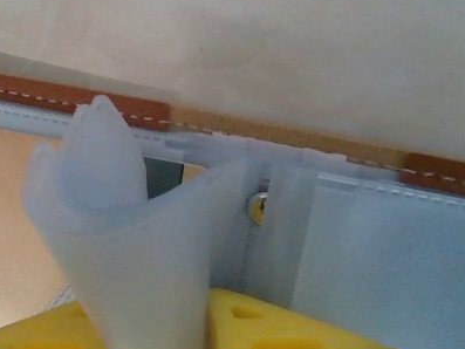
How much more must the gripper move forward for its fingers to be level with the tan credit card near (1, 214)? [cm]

Approx. 1.3 cm

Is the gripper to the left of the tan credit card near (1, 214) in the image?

No

